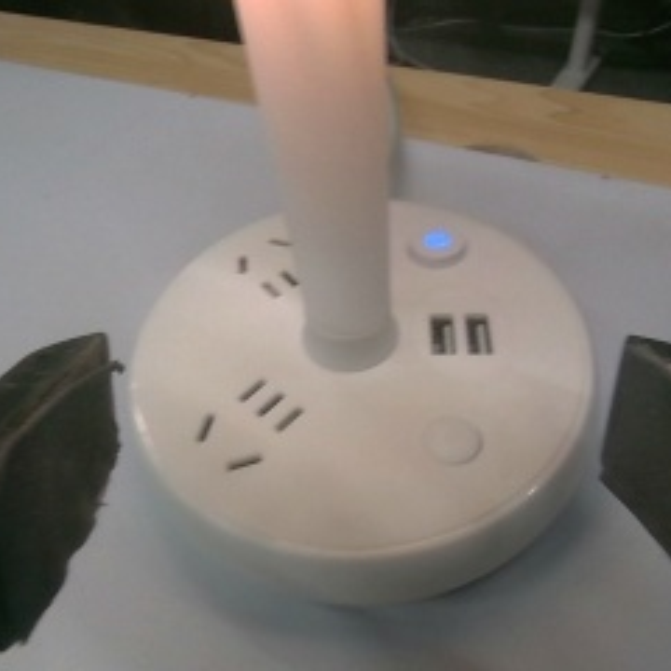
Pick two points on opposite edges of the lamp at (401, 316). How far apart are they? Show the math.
True size ≈ 10.9 cm
Edges: (201, 257), (590, 372)
Size in the image = √((590 - 201)² + (372 - 257)²) = 406 px
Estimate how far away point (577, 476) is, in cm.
13.1
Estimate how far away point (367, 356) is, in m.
0.14
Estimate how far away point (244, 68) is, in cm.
37.3
